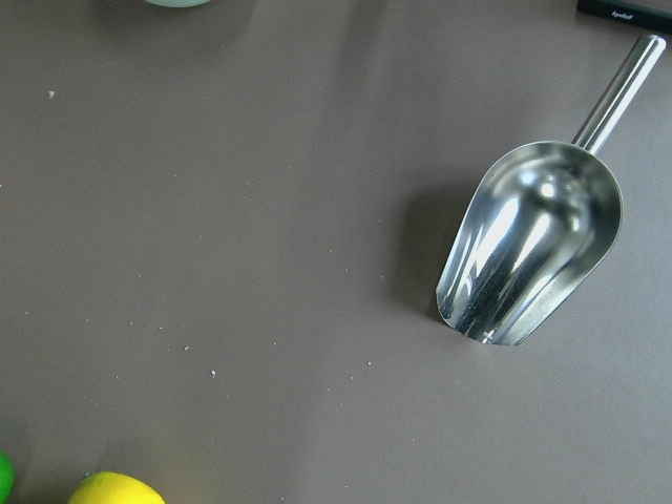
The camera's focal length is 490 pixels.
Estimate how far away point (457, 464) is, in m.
0.346
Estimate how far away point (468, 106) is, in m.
0.383
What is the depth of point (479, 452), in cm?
34.7
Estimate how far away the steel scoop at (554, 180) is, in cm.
32.9
